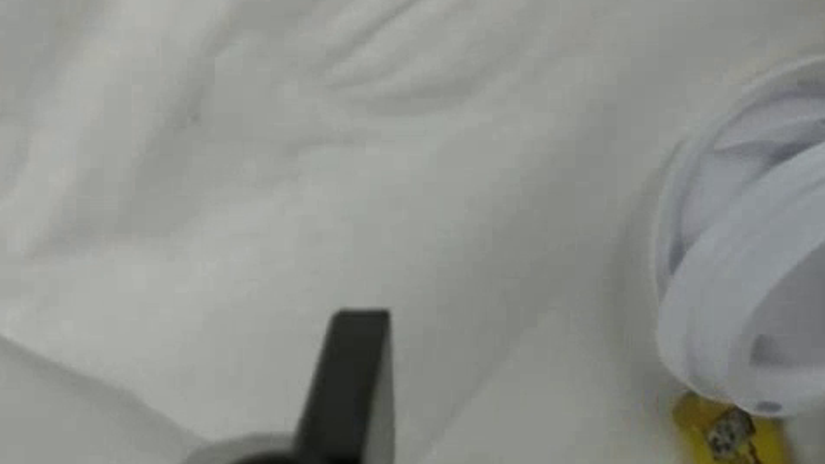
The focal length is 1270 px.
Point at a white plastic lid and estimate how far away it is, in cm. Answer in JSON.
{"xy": [812, 239], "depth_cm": 29.0}
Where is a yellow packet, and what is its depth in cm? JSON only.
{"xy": [735, 444], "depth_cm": 36.1}
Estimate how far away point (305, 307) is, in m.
0.298
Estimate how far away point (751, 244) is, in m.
0.297
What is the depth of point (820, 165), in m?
0.297
